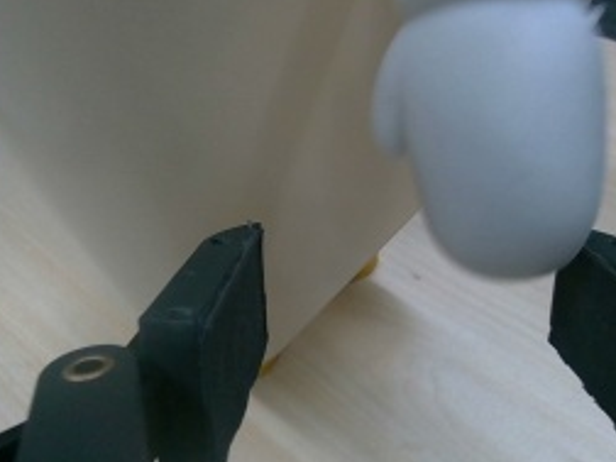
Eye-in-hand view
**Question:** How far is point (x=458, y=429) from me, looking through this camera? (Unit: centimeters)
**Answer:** 23.0 centimeters

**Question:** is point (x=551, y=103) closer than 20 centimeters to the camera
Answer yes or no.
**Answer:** yes

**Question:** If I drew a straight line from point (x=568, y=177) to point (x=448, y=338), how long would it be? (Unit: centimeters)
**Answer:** 19.0 centimeters

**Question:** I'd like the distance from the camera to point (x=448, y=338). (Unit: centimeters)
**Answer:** 25.8 centimeters

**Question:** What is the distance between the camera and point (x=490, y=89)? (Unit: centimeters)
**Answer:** 7.8 centimeters

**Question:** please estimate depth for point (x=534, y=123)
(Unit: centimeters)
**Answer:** 7.7 centimeters

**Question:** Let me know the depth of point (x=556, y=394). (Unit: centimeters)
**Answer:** 23.5 centimeters

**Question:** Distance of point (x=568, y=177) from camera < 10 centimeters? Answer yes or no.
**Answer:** yes

